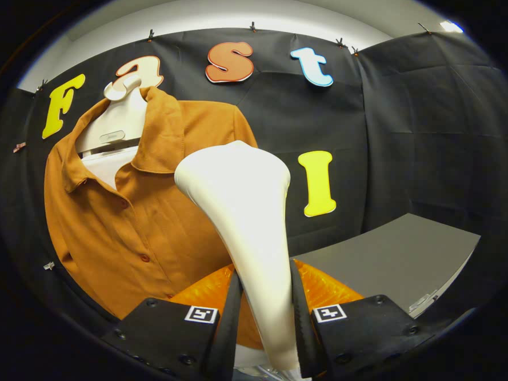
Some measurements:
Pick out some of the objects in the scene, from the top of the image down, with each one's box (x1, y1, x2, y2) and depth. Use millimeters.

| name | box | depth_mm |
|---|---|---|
| brown letter s | [205, 42, 254, 83] | 602 |
| yellow letter | [298, 151, 336, 217] | 803 |

